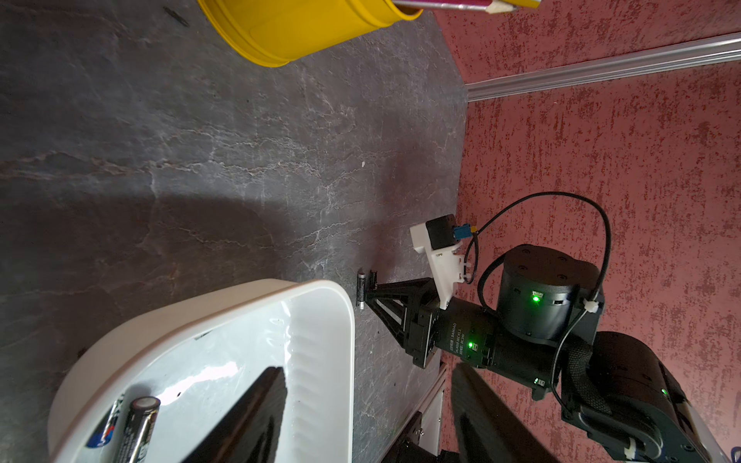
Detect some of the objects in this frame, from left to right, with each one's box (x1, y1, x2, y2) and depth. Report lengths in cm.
- white plastic container: [48, 280, 354, 463], 17.2 cm
- blue battery: [86, 394, 124, 448], 13.0 cm
- yellow cup: [198, 0, 421, 67], 15.6 cm

